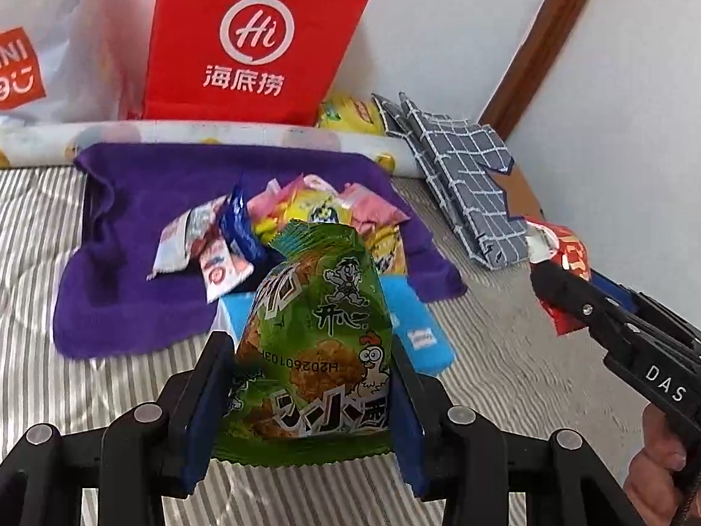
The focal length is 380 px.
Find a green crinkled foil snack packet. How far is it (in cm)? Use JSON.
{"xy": [309, 397], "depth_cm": 9.6}
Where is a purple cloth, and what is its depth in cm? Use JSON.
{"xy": [108, 311], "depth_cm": 21.6}
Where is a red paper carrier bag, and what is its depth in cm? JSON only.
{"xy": [258, 14], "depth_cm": 35.3}
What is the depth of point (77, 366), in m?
0.216
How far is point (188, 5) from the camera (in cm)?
32.1
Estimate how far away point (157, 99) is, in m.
0.396
